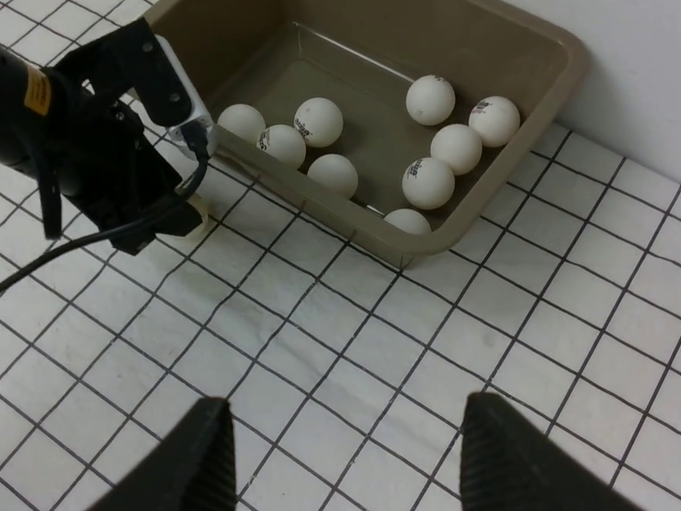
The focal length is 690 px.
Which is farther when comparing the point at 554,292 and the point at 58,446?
the point at 554,292

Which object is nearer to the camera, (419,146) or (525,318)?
(525,318)

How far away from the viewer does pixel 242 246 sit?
0.548m

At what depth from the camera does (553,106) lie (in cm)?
49.4

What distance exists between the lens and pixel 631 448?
0.462 meters

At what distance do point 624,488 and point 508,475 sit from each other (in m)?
0.408

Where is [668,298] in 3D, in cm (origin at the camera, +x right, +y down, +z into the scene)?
(24.0, 3.2, 51.7)

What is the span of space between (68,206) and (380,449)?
321 millimetres

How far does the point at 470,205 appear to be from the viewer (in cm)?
45.3

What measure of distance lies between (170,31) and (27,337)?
0.263 m

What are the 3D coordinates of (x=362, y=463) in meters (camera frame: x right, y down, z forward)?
(0.014, 0.137, 0.459)

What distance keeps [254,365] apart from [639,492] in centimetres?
26.6

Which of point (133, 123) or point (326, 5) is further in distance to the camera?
point (326, 5)

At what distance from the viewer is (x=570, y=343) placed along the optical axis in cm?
50.1

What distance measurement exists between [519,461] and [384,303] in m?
0.430

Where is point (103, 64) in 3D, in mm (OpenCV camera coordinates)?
(-138, -112, 406)

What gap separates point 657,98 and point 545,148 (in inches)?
3.69

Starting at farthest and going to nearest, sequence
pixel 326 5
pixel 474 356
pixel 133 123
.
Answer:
pixel 326 5
pixel 474 356
pixel 133 123

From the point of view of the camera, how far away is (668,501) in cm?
44.4

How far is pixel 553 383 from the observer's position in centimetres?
48.6

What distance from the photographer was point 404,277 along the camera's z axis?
531 mm

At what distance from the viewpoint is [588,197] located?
0.565m

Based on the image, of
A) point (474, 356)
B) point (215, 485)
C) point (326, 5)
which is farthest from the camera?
point (326, 5)
